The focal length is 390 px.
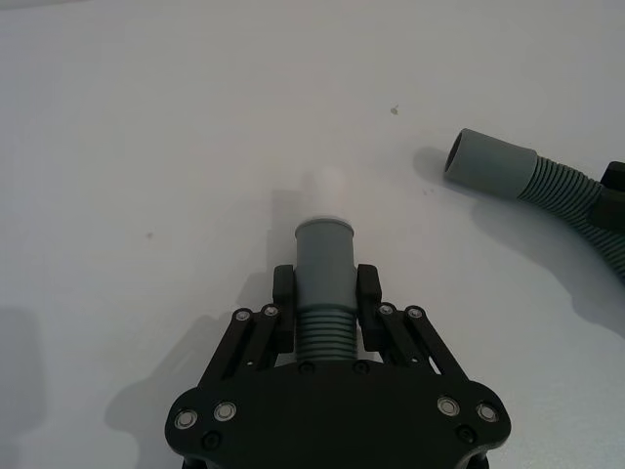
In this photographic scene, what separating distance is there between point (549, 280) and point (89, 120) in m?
0.23

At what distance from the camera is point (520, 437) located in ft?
0.47

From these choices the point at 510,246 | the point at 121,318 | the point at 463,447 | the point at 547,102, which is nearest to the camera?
the point at 463,447

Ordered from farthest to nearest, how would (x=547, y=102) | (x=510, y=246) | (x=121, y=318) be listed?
(x=547, y=102), (x=510, y=246), (x=121, y=318)

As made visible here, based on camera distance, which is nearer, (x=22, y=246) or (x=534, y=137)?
(x=22, y=246)

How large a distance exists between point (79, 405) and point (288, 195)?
107 millimetres

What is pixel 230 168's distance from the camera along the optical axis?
17.0 cm

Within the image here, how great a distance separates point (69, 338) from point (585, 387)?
20.1 centimetres

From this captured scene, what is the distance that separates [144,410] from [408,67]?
237 millimetres

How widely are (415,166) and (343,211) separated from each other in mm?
55

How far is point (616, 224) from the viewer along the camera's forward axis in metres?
0.17

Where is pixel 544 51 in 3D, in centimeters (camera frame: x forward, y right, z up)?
(31.6, 19.4, 15.4)

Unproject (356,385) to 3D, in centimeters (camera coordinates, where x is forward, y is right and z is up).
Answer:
(10.4, 1.2, -4.0)

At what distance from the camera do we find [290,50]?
22.6cm

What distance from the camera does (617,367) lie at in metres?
0.17

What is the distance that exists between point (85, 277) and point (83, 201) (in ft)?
0.10

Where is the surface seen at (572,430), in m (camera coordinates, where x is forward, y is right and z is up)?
(0.150, 0.103, -0.076)

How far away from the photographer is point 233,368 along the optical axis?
124mm

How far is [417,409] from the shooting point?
98 mm

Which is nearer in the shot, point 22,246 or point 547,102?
point 22,246

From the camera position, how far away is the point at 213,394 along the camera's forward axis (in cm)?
10.1

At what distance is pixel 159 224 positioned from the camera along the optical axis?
149 mm

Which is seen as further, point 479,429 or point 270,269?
point 270,269
